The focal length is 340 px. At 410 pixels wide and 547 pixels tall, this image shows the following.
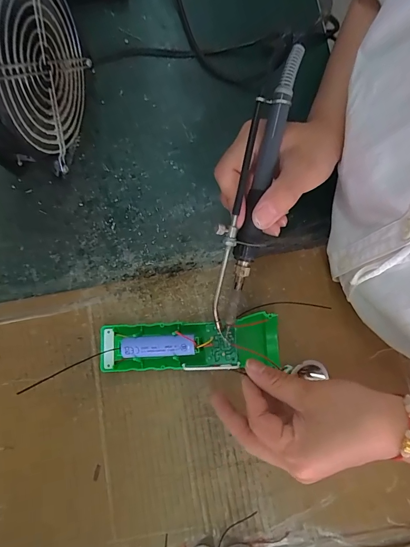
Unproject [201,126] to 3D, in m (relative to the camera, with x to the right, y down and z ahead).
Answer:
(-0.004, -0.152, 0.368)

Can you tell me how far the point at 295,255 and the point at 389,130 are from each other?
5.33 inches

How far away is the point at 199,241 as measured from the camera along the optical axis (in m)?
0.344

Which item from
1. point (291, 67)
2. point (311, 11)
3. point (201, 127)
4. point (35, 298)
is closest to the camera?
point (291, 67)

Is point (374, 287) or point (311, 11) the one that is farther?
point (311, 11)

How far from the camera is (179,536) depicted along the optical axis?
0.277m

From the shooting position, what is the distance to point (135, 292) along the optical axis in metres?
0.327

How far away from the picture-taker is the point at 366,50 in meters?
0.237

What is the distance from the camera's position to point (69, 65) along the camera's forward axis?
323 millimetres

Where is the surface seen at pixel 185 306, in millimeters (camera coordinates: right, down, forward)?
(-19, 35, 323)

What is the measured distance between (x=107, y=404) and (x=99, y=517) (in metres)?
0.095

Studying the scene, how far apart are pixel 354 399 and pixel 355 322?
10.9 centimetres

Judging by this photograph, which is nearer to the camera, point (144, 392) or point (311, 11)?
point (144, 392)

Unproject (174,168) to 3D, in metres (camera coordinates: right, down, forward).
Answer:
(-0.031, -0.105, 0.360)

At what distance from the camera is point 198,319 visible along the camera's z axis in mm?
320

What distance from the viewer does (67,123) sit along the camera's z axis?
0.334 m

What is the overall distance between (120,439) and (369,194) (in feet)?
0.956

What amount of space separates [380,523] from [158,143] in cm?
41.1

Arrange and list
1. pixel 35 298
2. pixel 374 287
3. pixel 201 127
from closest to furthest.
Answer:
pixel 374 287 → pixel 35 298 → pixel 201 127

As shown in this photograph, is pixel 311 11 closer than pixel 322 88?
No

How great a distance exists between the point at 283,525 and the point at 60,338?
0.261 m

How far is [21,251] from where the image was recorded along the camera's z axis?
34.1cm

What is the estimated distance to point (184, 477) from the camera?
11.39 inches
